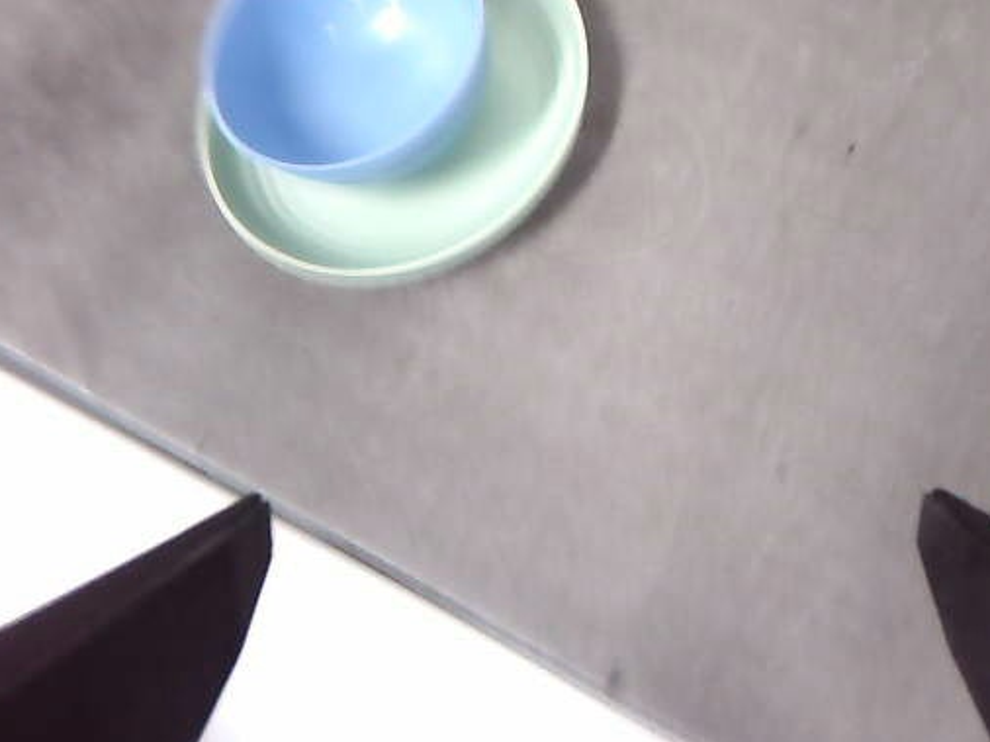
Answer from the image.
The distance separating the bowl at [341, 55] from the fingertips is 385 mm.
